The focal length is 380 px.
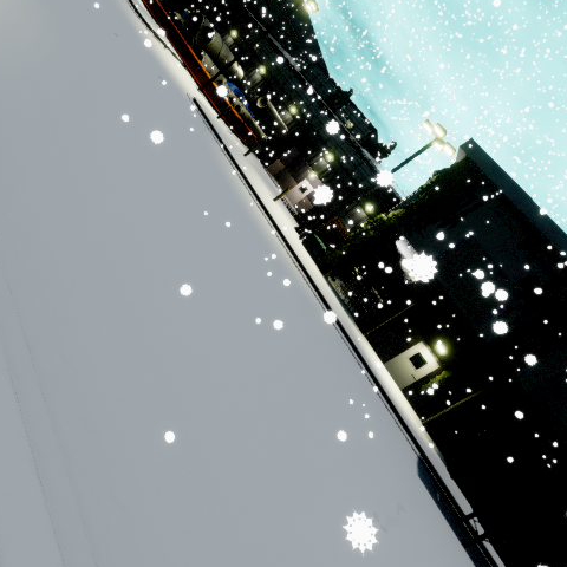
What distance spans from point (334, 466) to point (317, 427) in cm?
77

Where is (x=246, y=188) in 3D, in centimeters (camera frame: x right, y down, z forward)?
(-196, -497, 1904)

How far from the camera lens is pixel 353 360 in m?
16.1

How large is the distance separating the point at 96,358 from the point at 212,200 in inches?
338

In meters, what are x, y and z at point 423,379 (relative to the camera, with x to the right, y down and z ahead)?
(7.22, 4.89, 20.58)

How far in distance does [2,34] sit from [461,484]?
56.6 ft

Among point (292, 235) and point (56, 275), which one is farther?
point (292, 235)

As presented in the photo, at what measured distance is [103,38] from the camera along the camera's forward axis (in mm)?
12067

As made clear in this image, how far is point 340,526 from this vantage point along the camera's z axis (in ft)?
21.5

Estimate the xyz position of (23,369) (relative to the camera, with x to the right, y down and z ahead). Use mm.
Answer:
(-2132, 686, 3062)

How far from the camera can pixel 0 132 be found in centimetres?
456

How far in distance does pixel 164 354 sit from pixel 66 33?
371 inches

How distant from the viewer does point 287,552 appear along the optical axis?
492 centimetres

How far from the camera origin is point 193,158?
1290 cm

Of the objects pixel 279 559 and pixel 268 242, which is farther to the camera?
pixel 268 242

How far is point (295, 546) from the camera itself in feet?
16.9

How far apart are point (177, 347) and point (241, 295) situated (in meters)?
3.64

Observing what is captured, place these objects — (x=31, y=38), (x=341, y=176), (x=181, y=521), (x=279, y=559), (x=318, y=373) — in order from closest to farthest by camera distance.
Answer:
(x=181, y=521), (x=279, y=559), (x=31, y=38), (x=318, y=373), (x=341, y=176)

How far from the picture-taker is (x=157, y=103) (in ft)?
43.7

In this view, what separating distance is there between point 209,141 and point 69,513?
58.6ft

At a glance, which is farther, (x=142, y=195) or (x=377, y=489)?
(x=377, y=489)

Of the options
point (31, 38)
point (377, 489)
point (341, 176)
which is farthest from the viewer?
point (341, 176)

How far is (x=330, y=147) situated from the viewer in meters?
33.0
